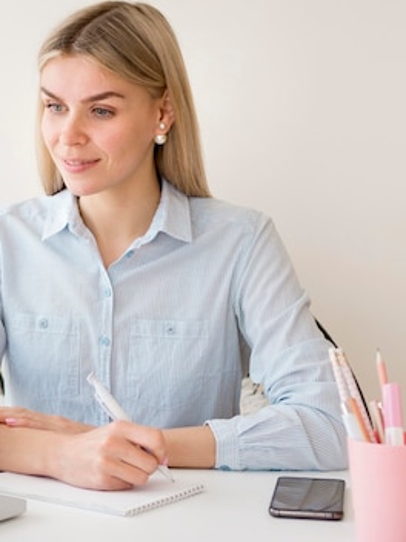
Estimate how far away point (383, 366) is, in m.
1.003
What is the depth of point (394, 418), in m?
0.982
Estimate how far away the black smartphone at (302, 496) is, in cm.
117.9
